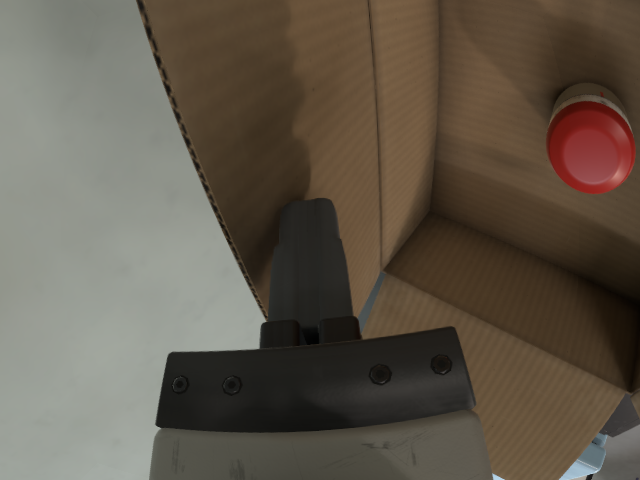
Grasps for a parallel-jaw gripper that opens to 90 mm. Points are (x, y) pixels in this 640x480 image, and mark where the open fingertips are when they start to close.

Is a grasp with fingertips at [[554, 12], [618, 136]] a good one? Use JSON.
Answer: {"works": false, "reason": "finger_hits_object"}

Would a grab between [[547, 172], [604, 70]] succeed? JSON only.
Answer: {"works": true}

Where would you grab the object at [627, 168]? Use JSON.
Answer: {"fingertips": [[566, 185], [621, 80]]}

